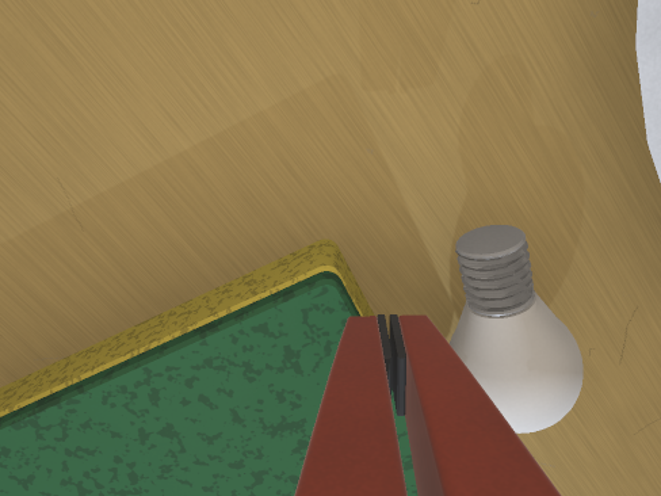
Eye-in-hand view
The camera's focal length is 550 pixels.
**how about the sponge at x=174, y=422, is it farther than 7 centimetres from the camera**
Yep

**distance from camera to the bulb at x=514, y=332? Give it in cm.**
13.0 centimetres

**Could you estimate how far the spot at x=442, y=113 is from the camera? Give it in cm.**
13.6 centimetres

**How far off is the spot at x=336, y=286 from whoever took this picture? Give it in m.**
0.126 metres

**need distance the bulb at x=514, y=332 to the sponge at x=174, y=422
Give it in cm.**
8.6 centimetres

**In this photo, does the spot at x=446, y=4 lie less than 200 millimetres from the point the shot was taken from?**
Yep

